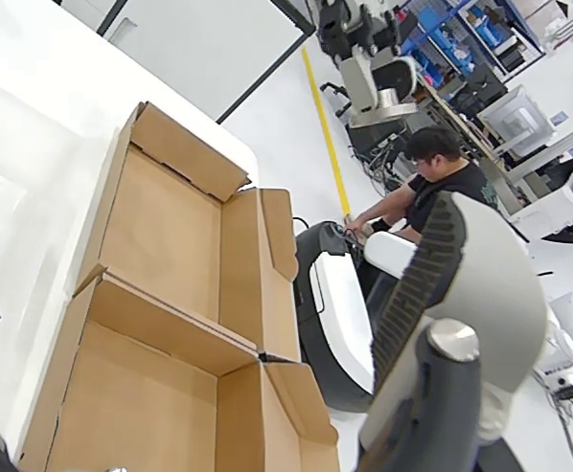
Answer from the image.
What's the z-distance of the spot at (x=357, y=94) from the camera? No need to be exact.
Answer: 40 centimetres
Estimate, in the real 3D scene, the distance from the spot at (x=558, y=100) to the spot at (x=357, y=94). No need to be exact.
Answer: 604 centimetres
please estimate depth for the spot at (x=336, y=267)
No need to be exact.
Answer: 185 centimetres
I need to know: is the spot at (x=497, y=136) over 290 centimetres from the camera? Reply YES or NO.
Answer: YES
